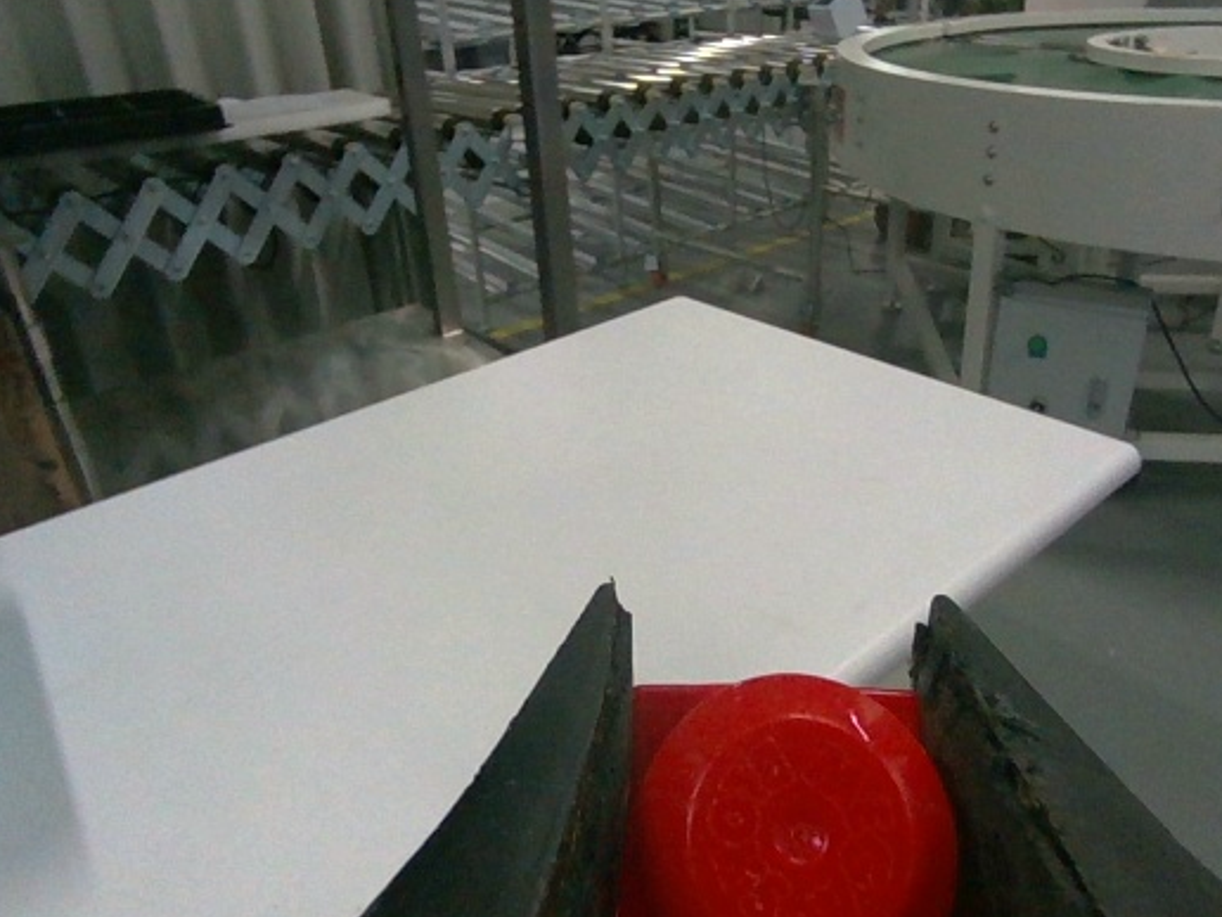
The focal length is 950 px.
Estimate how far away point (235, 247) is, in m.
1.616
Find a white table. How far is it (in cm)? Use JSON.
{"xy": [507, 505], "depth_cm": 65.1}
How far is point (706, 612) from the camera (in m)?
0.539
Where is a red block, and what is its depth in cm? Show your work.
Position in the image: (787, 825)
Edge pixels: (631, 815), (953, 815)
Apparent span = 953 − 631 = 322 px
True span ≈ 2.6 cm
Distance from the camera = focal length × true span / apparent span = 950 × 2.6 / 322 = 7.7 cm
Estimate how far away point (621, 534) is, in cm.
61.5
